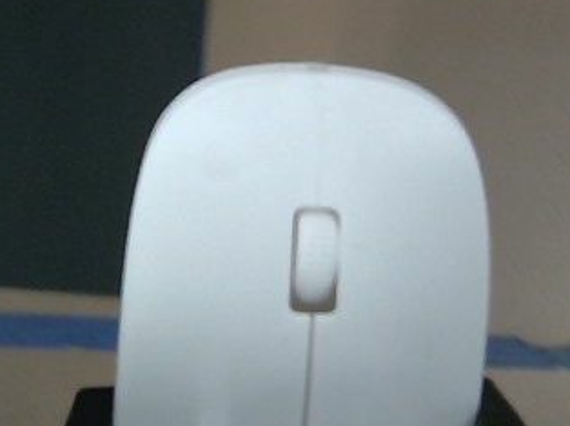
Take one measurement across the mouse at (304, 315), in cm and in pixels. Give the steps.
Actual span ≈ 5.7 cm
Endpoints: (122, 301), (486, 329)
Apparent span = √((486 − 122)² + (329 − 301)²) = 365 px
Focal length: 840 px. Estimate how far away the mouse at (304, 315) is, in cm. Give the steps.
Distance = focal length × actual span ÷ apparent span = 840 × 5.7 ÷ 365 = 13.1 cm
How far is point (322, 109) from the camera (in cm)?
13.0
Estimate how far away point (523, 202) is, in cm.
24.4
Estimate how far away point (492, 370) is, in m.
0.250
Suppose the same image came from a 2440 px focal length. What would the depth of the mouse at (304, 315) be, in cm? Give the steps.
Distance = focal length × actual span ÷ apparent span = 2440 × 5.7 ÷ 365 = 38.1 cm
